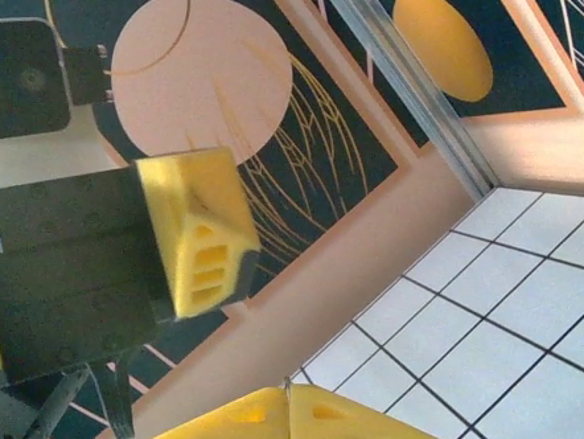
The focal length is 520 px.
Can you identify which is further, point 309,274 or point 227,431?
point 309,274

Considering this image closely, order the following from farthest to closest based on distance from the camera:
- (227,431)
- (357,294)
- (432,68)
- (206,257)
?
(357,294) > (432,68) > (206,257) > (227,431)

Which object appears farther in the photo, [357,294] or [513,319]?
[357,294]

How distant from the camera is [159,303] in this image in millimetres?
196

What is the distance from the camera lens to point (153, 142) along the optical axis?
2.394 ft

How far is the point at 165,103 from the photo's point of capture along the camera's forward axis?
0.73 meters

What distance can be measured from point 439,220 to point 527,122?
0.22 meters

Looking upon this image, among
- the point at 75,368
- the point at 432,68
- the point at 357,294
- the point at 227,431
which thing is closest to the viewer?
the point at 227,431

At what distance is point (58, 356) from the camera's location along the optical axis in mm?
174

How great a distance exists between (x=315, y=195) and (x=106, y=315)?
0.62 meters

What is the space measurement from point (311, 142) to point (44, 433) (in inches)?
22.90

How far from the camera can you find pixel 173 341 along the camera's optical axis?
2.510 ft

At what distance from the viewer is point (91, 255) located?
18.7 cm

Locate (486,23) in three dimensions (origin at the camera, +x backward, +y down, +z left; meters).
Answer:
(-0.596, -0.223, -0.221)

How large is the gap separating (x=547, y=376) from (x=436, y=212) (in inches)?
15.85

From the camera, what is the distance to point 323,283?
81.0 centimetres

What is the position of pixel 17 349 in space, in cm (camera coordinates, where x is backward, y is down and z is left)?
(-17.0, 4.3, 9.1)

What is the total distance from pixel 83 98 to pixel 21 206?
49 millimetres

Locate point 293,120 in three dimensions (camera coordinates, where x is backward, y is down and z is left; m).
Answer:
(-0.774, -0.145, -0.003)

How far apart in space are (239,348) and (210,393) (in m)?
0.08

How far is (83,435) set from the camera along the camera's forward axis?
29.52 inches

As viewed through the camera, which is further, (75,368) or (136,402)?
(136,402)

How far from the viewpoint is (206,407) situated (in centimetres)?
78.5
